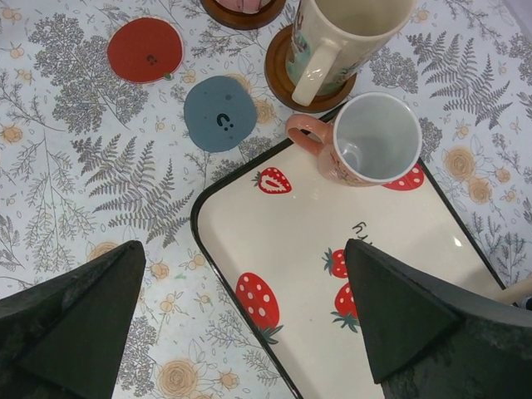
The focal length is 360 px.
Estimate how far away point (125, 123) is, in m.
0.403
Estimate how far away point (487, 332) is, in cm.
6.2
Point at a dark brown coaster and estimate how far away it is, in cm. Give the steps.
Position in the image: (241, 21)
Opposite edges: (209, 14), (277, 14)
Size in pixels = 277 - 209 = 68 px
Real size ≈ 7.9 cm
Depth = focal length × real size / size in pixels = 360 × 7.9 / 68 = 41.8 cm
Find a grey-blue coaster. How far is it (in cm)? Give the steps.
Position in the image: (219, 107)
Opposite edges: (202, 82), (235, 146)
Size in pixels = √((235 - 202)² + (146 - 82)²) = 72 px
Real size ≈ 8.4 cm
Depth = focal length × real size / size in pixels = 360 × 8.4 / 72 = 42.0 cm
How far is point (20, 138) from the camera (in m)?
0.391
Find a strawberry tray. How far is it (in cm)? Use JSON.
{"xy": [275, 218], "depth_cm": 40.5}
